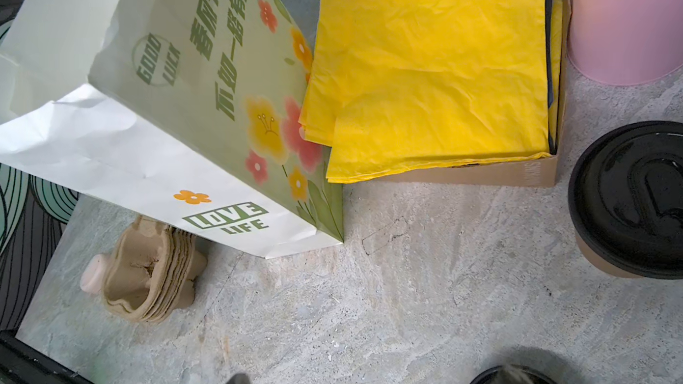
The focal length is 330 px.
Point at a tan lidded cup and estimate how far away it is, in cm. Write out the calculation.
Position in the image: (664, 198)
Endpoints: (661, 279), (670, 121)
Size in pixels = √((670 − 661)² + (279 − 121)²) = 158 px
Physical size ≈ 8.6 cm
Distance from the camera = focal length × physical size ÷ size in pixels = 330 × 8.6 ÷ 158 = 18.0 cm
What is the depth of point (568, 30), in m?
0.326
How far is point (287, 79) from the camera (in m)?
0.322
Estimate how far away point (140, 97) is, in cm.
17.0
